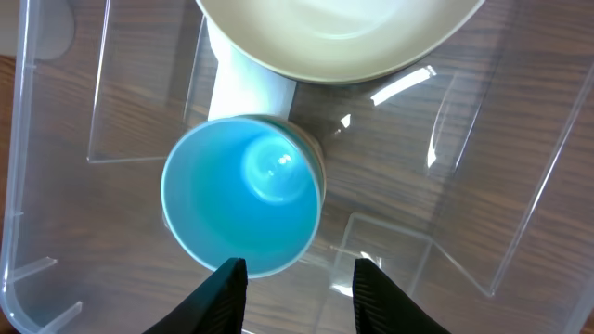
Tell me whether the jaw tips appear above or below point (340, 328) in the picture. above
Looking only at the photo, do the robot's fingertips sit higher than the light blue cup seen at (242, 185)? nope
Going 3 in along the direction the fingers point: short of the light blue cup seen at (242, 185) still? yep
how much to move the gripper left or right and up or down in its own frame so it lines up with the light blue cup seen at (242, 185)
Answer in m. left 0.036 m, down 0.027 m
